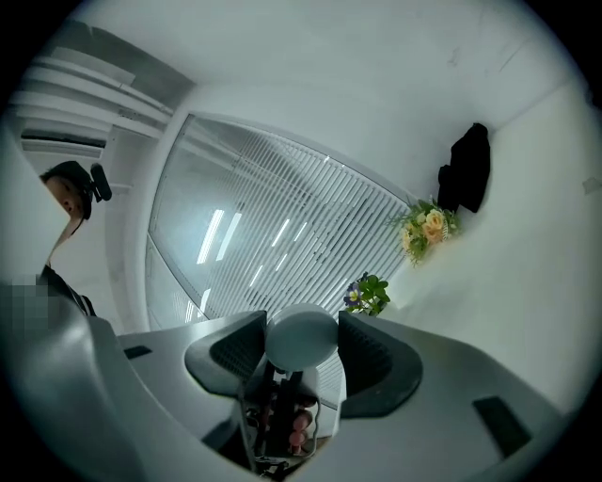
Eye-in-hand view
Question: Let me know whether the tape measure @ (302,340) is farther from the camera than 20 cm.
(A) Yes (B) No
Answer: B

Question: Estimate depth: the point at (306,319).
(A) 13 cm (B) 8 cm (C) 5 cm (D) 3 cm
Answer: B

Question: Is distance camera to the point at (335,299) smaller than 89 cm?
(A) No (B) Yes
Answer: B

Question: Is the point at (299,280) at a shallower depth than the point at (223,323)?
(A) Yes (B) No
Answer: B

